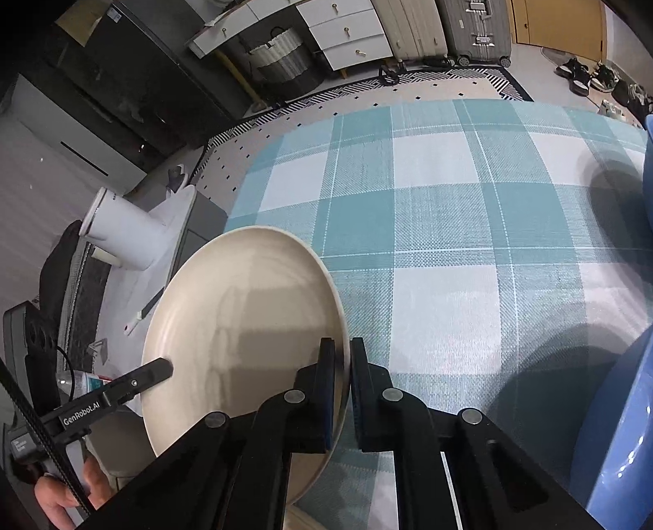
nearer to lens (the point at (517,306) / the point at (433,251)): The point at (517,306).
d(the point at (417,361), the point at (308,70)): 160.8 cm.
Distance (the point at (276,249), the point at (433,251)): 11.1 cm.
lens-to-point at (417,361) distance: 15.0 cm.
